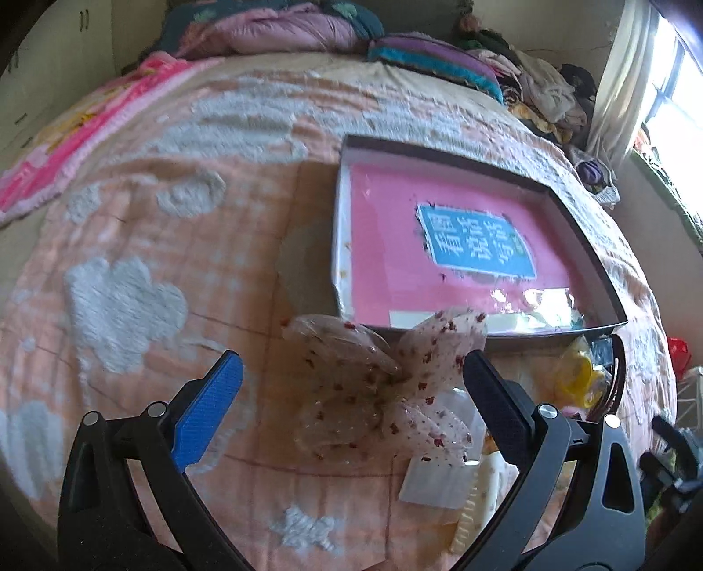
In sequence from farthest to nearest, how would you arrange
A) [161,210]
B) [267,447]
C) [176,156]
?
1. [176,156]
2. [161,210]
3. [267,447]

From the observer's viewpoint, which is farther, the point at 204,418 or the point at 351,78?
the point at 351,78

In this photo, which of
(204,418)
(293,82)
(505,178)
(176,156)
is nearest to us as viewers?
(204,418)

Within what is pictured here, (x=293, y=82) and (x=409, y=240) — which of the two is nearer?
(x=409, y=240)

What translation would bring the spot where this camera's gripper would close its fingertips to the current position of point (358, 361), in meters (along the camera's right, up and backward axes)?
(0.004, -0.003, 0.010)

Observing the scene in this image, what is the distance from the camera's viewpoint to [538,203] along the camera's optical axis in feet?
1.022

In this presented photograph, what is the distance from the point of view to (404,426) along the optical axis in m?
0.111

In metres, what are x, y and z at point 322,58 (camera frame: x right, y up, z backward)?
(-0.108, 0.836, -0.763)

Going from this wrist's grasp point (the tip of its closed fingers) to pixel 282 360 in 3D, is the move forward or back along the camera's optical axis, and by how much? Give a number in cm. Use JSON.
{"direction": "forward", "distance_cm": 2.1}

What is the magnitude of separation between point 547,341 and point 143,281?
305 millimetres

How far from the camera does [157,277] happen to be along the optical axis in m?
0.165

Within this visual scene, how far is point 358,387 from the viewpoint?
124 millimetres

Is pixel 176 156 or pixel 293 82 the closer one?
pixel 176 156

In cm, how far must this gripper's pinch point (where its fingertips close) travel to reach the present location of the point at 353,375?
1.3

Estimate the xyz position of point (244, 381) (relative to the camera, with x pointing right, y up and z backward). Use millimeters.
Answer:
(-61, -58, -139)

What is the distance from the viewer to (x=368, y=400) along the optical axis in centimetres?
12.3

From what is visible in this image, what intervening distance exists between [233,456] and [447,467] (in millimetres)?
118

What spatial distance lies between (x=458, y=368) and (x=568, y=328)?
0.180 meters

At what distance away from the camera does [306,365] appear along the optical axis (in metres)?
0.152

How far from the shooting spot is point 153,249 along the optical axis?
0.585ft

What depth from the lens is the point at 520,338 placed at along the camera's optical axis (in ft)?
0.477

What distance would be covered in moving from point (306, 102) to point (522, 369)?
475mm

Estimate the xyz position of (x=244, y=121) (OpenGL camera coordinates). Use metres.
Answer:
(-0.152, 0.226, -0.319)

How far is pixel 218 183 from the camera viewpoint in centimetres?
22.8

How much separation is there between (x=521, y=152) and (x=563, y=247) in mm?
327

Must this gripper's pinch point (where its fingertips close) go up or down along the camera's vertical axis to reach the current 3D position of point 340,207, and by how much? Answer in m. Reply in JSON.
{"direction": "up", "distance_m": 0.089}

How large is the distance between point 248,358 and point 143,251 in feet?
0.445
